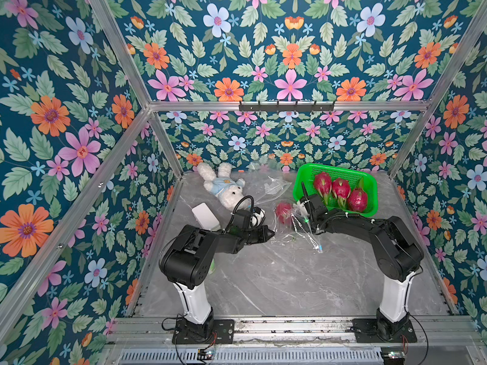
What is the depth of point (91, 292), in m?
0.69
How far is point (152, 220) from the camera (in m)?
1.03
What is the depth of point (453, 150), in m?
0.85
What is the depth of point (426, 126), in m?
1.00
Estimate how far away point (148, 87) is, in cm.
89.6
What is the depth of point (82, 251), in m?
0.66
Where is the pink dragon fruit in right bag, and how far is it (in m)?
(341, 187), 1.039 m
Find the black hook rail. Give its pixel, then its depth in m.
(259, 107), 0.927 m
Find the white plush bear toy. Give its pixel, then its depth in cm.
(221, 183), 105.4 cm
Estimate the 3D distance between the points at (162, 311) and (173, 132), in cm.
76.4
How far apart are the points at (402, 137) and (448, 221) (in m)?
0.44
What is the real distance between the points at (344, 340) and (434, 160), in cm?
80.3
